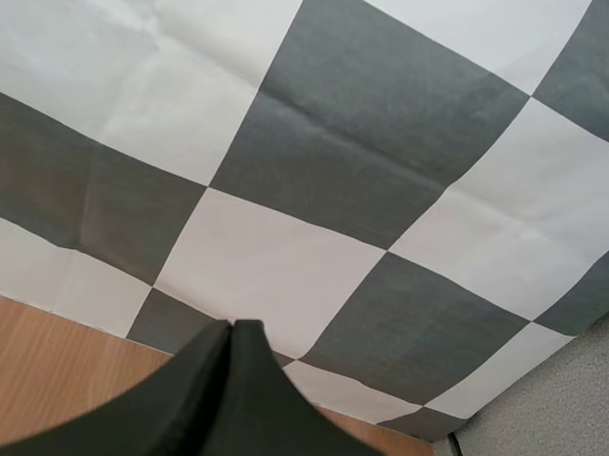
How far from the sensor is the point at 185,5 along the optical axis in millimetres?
270

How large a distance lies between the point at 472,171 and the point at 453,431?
379 mm

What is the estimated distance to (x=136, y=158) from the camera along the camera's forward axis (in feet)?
1.03

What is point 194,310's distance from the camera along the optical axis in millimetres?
439

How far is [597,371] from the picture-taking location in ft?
1.44

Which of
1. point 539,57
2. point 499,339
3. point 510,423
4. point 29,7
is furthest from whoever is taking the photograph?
point 510,423

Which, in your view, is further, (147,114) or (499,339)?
(499,339)

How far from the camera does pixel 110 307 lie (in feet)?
1.47

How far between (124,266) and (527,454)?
0.43 metres

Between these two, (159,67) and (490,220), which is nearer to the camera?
(159,67)

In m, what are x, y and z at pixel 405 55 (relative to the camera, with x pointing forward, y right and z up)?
(0.286, 0.063, 0.108)

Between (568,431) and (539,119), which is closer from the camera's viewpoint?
(539,119)

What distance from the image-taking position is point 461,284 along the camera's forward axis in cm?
40.1

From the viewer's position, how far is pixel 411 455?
1.854 feet

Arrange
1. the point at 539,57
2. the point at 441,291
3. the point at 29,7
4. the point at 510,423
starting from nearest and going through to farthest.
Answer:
the point at 29,7 → the point at 539,57 → the point at 441,291 → the point at 510,423

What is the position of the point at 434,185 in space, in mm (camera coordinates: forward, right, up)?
(338, 94, 31)

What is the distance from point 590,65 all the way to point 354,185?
0.17 m

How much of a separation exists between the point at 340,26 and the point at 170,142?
0.437ft

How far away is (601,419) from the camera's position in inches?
16.63

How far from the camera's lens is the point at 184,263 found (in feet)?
1.28

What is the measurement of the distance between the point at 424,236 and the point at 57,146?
0.917 feet

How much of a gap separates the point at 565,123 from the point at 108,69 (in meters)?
0.30

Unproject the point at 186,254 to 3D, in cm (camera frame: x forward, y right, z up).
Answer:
(38.2, -9.8, -2.2)
